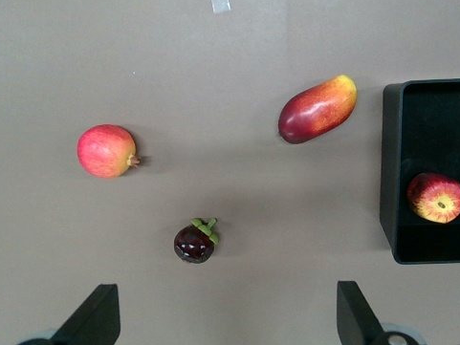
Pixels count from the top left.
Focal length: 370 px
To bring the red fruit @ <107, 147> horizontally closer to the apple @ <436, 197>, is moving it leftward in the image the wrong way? yes
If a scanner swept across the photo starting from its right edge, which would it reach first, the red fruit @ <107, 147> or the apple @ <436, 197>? the apple
